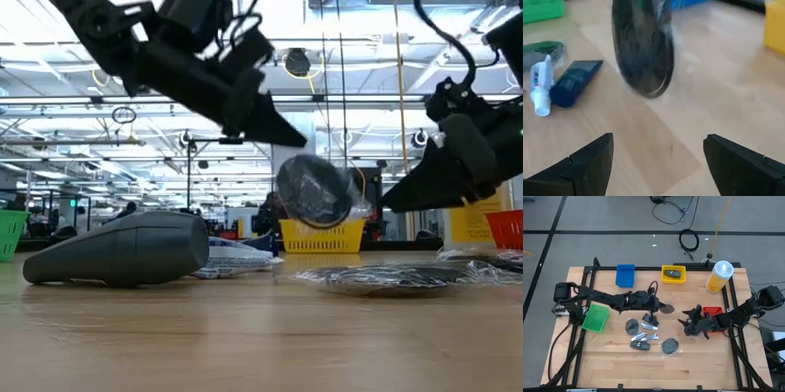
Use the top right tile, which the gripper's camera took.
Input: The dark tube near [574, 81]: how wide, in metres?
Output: Around 0.031 m, I'd say.
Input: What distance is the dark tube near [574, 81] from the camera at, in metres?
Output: It's 0.220 m away.
